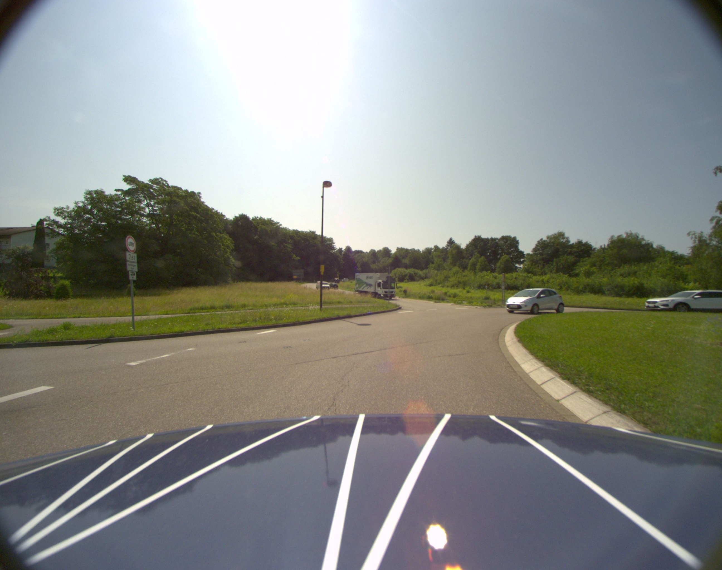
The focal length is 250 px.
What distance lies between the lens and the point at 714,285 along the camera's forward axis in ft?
91.2

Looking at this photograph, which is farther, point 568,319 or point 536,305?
point 536,305

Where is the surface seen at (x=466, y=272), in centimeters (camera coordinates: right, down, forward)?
(2401, -345, 5863)

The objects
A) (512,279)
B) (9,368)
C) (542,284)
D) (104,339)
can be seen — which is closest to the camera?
(9,368)

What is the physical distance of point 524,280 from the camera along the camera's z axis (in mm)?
41823

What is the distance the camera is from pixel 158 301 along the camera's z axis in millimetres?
26213

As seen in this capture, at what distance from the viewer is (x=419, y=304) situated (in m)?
25.3

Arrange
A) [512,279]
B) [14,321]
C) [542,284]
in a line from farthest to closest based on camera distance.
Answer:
1. [512,279]
2. [542,284]
3. [14,321]

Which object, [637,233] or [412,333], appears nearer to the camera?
[412,333]

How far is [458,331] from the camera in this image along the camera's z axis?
927 centimetres

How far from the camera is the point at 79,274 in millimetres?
39912

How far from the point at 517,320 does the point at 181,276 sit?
176ft

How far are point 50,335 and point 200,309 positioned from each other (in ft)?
29.7

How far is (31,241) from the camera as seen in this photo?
54.6 m

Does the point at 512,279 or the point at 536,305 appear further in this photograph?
the point at 512,279

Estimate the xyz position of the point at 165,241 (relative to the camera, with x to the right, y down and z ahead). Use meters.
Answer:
(-36.76, -8.75, 47.42)

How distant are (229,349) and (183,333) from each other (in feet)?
9.64

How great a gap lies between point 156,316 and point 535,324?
19.8 meters

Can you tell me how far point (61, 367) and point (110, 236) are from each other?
5186cm

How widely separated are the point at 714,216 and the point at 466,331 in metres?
43.3

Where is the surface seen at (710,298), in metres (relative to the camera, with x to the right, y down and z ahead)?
(22.18, 0.69, 16.15)

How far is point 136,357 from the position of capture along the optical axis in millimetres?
6343

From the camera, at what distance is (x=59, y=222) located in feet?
122
